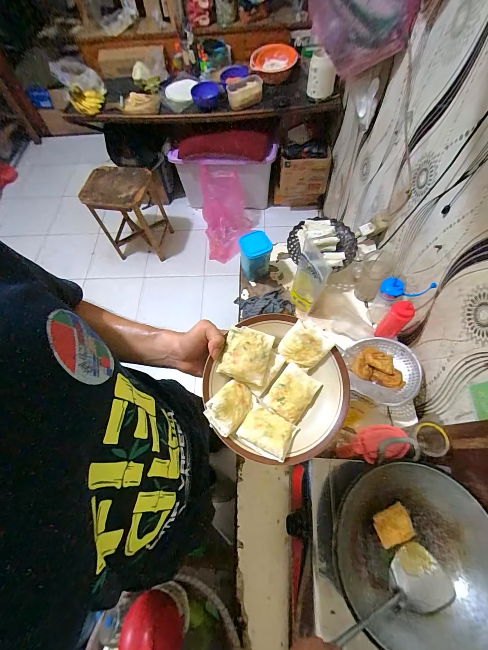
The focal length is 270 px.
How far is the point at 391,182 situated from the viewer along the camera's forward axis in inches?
37.01

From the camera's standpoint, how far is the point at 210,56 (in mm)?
1434

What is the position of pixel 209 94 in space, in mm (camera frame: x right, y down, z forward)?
(-172, -1137, 1367)

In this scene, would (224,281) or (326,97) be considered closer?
(326,97)

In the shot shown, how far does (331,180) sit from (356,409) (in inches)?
54.20

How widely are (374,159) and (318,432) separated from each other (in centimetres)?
114.0

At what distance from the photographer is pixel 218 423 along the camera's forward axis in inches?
14.75

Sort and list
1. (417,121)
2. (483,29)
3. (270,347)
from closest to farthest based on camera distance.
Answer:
(270,347)
(483,29)
(417,121)

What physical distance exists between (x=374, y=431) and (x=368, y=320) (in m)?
0.390

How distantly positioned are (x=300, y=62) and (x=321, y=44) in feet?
0.683

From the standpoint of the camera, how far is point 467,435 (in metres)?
0.599

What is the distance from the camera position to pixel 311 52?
1.225 metres

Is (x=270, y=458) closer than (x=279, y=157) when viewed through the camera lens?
Yes

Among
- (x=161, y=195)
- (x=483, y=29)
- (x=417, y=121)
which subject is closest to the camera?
(x=483, y=29)

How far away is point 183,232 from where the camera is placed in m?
1.923

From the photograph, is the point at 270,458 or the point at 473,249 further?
the point at 473,249

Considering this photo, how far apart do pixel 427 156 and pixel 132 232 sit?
161.3 cm

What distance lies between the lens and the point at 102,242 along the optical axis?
1880 mm

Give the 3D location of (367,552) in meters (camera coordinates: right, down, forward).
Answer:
(0.250, 0.459, 0.552)

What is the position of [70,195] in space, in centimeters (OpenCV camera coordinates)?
(-131.1, -97.6, 207.1)

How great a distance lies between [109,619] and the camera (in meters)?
0.576

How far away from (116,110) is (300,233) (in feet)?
4.269

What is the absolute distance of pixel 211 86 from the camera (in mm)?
1335
